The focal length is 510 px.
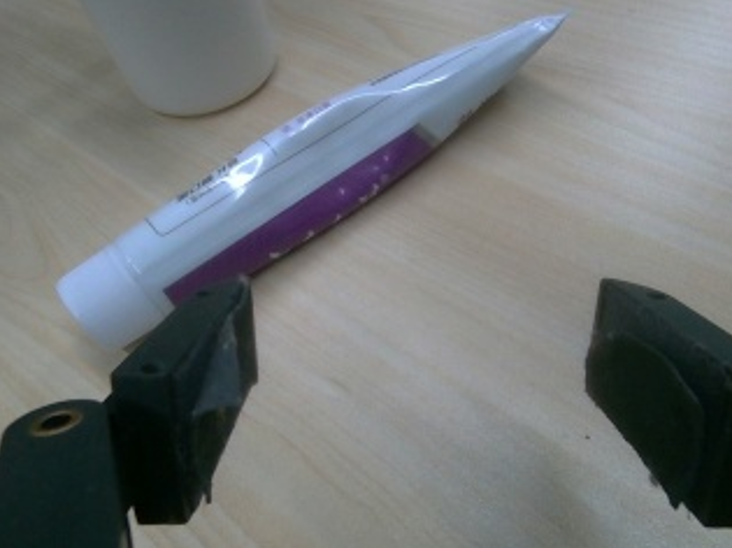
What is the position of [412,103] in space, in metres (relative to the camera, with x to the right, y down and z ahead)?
(0.016, -0.058, 0.171)

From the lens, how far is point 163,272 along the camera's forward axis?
14.3 cm

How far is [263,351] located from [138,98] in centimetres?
16.0

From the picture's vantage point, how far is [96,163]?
0.217 metres

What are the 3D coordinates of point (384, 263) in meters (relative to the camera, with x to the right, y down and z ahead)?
(0.006, -0.003, 0.166)

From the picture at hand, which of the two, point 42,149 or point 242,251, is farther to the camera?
point 42,149

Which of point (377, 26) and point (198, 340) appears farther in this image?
point (377, 26)

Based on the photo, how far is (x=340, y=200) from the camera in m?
0.168

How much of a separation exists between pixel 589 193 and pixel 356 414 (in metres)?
0.109

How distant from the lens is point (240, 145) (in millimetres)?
211

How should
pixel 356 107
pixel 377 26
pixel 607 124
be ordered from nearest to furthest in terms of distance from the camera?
pixel 356 107 < pixel 607 124 < pixel 377 26

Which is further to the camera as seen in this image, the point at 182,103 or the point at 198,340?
the point at 182,103

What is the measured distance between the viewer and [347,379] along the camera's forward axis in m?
0.144

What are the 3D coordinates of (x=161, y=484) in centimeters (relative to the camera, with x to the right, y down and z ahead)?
(-2.8, 2.8, 6.8)

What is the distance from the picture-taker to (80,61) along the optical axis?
0.890 ft

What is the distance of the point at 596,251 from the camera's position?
159 millimetres

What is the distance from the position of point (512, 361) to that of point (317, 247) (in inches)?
2.93

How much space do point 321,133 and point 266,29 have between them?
91 mm

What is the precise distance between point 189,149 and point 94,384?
4.18 inches

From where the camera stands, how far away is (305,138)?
16.4 centimetres

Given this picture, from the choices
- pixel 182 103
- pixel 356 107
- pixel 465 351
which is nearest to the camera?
pixel 465 351

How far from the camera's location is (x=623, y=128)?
189mm

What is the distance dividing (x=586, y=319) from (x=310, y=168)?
9.7cm
